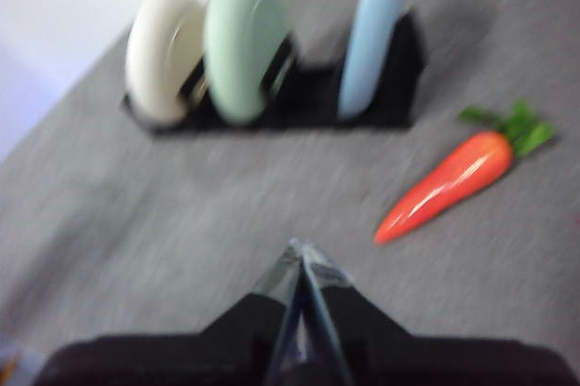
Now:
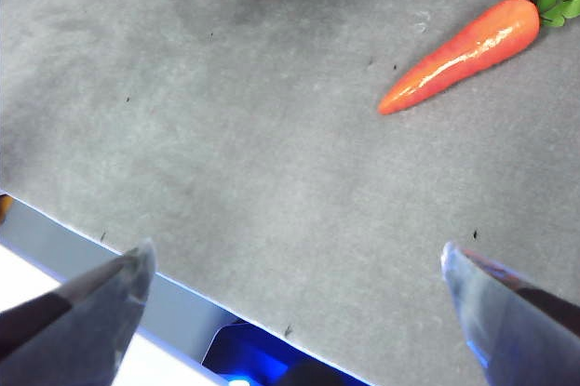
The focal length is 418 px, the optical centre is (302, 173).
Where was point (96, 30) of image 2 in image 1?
[113, 195]
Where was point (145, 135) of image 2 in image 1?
[150, 286]
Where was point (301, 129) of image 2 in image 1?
hidden
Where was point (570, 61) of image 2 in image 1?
[546, 181]
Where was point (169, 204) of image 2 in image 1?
hidden
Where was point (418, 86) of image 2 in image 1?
[409, 214]
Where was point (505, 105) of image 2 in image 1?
[496, 225]
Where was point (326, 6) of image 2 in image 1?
[319, 157]
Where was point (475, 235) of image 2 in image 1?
hidden
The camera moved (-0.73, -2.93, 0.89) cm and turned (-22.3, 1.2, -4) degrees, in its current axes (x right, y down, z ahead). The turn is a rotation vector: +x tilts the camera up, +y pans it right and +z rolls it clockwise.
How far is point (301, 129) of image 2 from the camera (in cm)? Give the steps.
Match in image 1: hidden, so can't triangulate
Depth by eye ≈ 39.5 cm
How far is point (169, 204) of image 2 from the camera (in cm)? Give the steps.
Match in image 1: hidden, so can't triangulate
Depth by eye ≈ 41.3 cm
